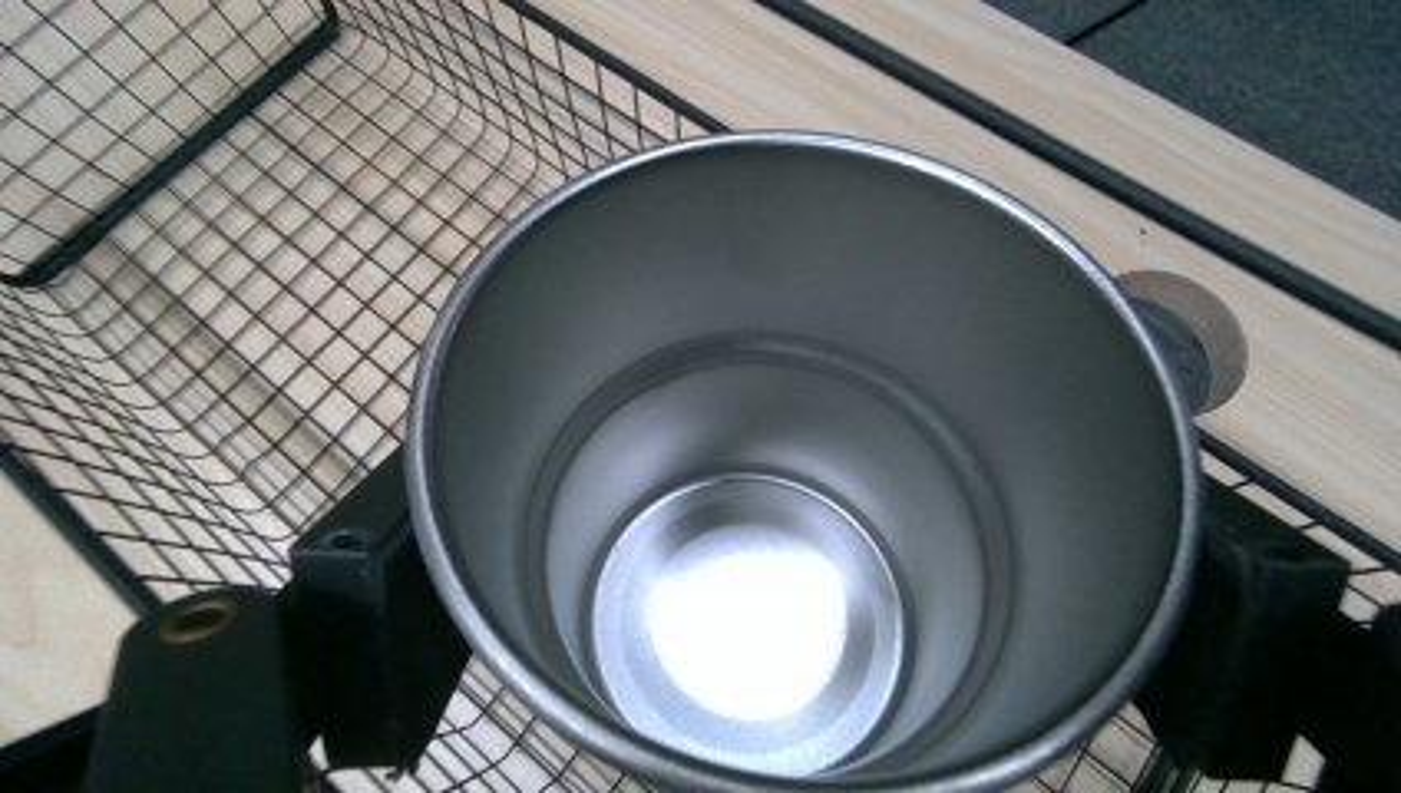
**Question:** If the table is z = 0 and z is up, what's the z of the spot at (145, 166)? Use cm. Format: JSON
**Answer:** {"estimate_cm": 0.0}

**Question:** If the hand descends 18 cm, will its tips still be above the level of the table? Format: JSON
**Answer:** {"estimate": false}

